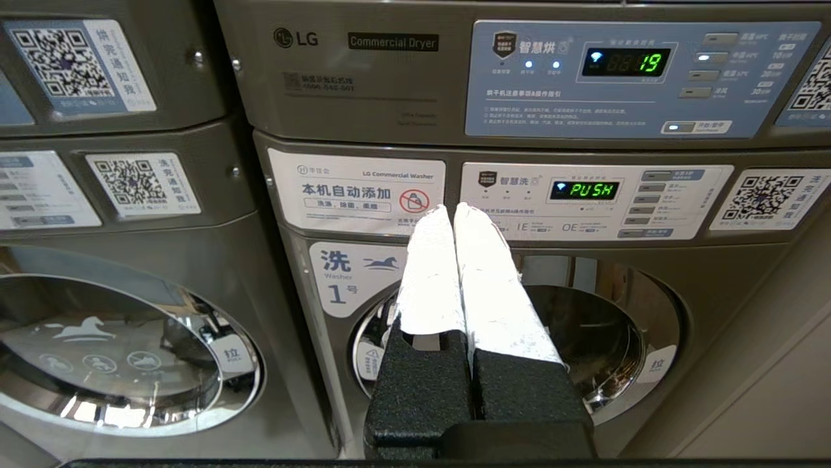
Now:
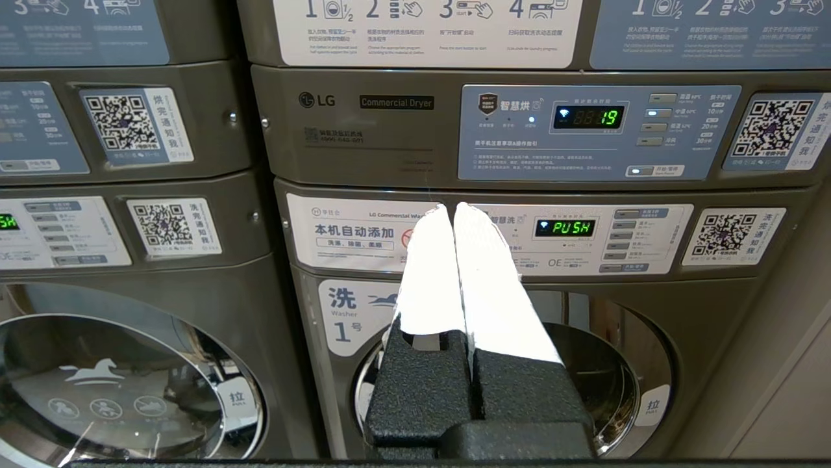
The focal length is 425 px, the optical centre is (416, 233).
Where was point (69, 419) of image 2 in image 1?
[64, 373]
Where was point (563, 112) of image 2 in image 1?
[596, 55]
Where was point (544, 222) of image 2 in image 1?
[561, 184]
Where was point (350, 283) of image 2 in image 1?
[344, 246]
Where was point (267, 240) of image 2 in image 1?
[250, 197]
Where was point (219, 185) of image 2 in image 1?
[189, 138]
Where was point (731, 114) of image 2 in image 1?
[801, 59]
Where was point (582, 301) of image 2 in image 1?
[589, 265]
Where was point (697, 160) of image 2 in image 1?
[748, 114]
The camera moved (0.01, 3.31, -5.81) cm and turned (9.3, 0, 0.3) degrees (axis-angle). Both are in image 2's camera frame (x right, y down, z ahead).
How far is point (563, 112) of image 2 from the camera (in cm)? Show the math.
In image 1: (596, 55)
Lens distortion: small
Corrected for the turn = (596, 55) rotated by (-9.3, 0, -0.3) degrees = (586, 131)
Parallax in x = 586 - 563 = 23 px
Pixels from centre = 586 - 416 = 170 px
Depth = (focal length * move right - pixels from centre * move ahead) / parallax = (425 * 0.01 - 170 * (-5.81)) / 23 = (4.25 - (-987.7)) / 23 = 991.95 / 23 = 43.1 cm
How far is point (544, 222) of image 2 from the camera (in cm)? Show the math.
In image 1: (561, 184)
Lens distortion: small
Corrected for the turn = (561, 184) rotated by (-9.3, 0, -0.3) degrees = (560, 252)
Parallax in y = 252 - 222 = 30 px
Pixels from centre = 252 - 233 = 19 px
Depth = (focal length * move down - pixels from centre * move ahead) / parallax = (425 * 3.31 - 19 * (-5.81)) / 30 = (1406.75 - (-110.39)) / 30 = 1517.14 / 30 = 50.6 cm
